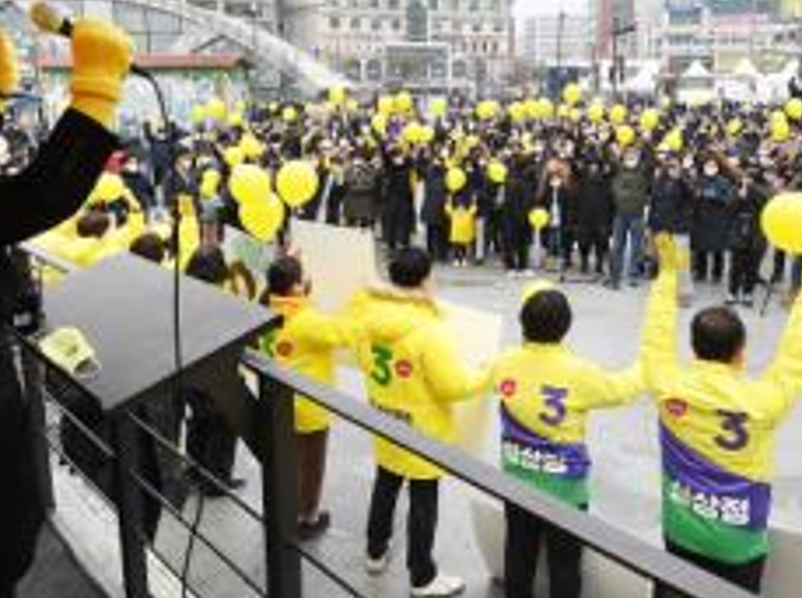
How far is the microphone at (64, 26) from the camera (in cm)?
196.1
